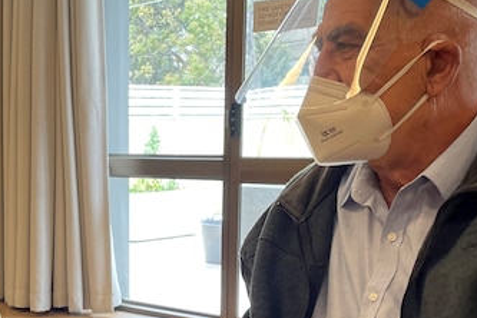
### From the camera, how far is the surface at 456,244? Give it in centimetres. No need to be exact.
around 130 centimetres

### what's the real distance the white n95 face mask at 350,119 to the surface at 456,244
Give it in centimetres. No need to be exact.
around 19 centimetres

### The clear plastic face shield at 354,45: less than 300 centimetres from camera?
yep

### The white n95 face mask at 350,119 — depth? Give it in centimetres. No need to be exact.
around 139 centimetres

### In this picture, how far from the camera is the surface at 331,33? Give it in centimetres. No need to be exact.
around 141 centimetres

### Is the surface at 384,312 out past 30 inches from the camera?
yep

